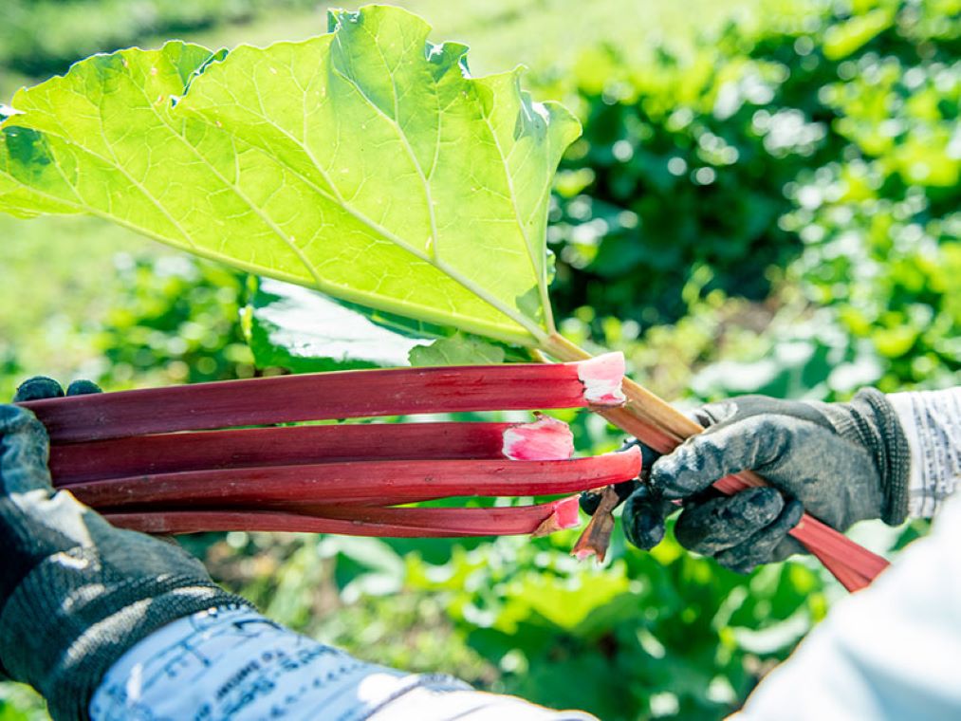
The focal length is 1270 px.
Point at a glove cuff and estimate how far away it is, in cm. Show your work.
Location: (882, 446)
Endpoints: (862, 389), (903, 521)
Size in pixels = √((903 - 862)² + (521 - 389)²) = 138 px
Actual size ≈ 8.1 cm
Depth = focal length × actual size / size in pixels = 1270 × 8.1 / 138 = 74.5 cm
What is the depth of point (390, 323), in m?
0.724
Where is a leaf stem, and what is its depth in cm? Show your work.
Location: (361, 483)
Endpoints: (73, 490), (638, 471)
Size in pixels = √((638 - 73)² + (490 - 471)²) = 565 px
Actual size ≈ 29.1 cm
Depth = focal length × actual size / size in pixels = 1270 × 29.1 / 565 = 65.4 cm
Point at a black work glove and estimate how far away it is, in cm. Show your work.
Location: (795, 470)
Endpoints: (587, 507), (904, 443)
Size in pixels = √((904 - 587)² + (507 - 443)²) = 323 px
Actual size ≈ 18.5 cm
Depth = focal length × actual size / size in pixels = 1270 × 18.5 / 323 = 72.7 cm
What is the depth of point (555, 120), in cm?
68.3
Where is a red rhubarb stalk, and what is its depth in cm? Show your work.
Location: (330, 397)
Endpoints: (38, 416), (619, 378)
Size in pixels = √((619 - 38)² + (416 - 378)²) = 582 px
Actual size ≈ 30.4 cm
Depth = focal length × actual size / size in pixels = 1270 × 30.4 / 582 = 66.3 cm
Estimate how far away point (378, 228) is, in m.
0.677
